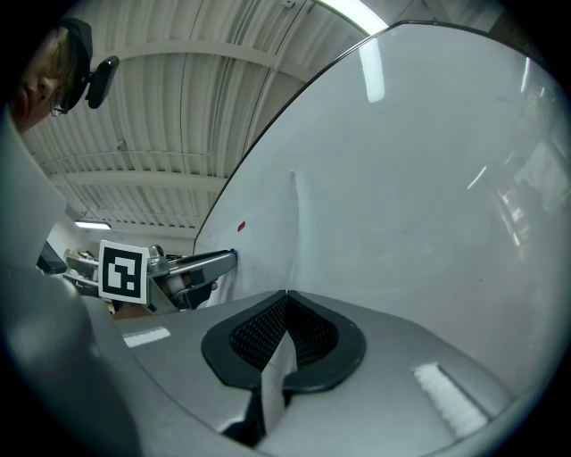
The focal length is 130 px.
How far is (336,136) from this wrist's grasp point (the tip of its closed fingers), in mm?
180

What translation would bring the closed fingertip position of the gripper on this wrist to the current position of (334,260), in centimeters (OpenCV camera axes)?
(5.4, -2.2, 1.5)

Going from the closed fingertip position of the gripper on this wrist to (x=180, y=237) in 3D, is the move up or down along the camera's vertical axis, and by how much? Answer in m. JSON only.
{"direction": "down", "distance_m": 0.227}

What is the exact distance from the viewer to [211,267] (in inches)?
7.23

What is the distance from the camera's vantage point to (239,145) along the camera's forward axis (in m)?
1.44

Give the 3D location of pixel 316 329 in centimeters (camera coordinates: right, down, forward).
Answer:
(1.9, 6.3, 7.0)

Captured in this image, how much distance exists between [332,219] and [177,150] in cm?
202.2

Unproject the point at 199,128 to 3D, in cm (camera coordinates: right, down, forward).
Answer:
(-93.8, -108.4, 113.3)

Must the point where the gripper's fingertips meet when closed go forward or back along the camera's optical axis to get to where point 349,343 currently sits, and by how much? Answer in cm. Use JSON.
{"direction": "back", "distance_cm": 6.0}

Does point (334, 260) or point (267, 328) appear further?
point (334, 260)

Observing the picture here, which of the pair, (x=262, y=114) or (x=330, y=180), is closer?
(x=330, y=180)

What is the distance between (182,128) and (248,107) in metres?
0.77

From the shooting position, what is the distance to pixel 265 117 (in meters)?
1.18

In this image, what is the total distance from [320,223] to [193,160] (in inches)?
79.38

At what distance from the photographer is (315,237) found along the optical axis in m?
0.14

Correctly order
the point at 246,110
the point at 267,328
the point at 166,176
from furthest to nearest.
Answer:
the point at 166,176
the point at 246,110
the point at 267,328

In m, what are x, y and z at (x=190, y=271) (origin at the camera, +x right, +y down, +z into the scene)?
(-0.129, 0.061, 0.157)

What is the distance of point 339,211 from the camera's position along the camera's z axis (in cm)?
12.6

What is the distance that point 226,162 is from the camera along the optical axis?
1.61 metres

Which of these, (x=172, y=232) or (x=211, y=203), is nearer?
(x=211, y=203)

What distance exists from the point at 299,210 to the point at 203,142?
1.78 m

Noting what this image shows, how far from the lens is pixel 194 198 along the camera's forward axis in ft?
6.84

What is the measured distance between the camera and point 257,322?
0.07 m

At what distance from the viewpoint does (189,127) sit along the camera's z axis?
1080 mm

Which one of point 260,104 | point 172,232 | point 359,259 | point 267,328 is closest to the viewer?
point 267,328

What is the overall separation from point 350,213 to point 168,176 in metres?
2.34

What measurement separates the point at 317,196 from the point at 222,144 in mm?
1737
